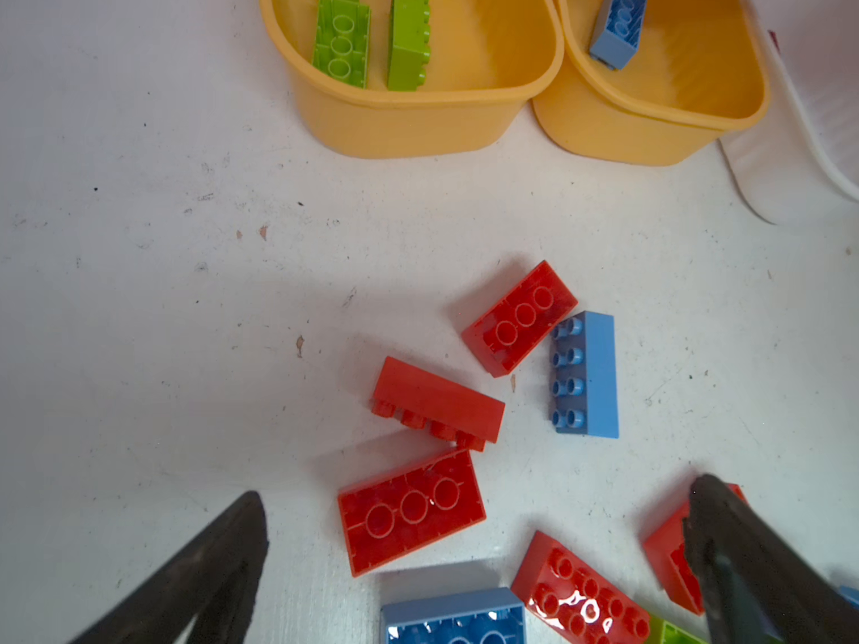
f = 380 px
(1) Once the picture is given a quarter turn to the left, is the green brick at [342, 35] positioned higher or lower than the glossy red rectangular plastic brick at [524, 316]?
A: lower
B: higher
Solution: A
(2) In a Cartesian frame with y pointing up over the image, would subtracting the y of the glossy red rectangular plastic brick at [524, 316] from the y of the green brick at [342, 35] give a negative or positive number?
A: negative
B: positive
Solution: B
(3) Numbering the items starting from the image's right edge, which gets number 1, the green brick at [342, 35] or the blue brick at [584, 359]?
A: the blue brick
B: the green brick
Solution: A
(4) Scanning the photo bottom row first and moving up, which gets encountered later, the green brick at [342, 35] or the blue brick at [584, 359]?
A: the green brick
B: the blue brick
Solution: A
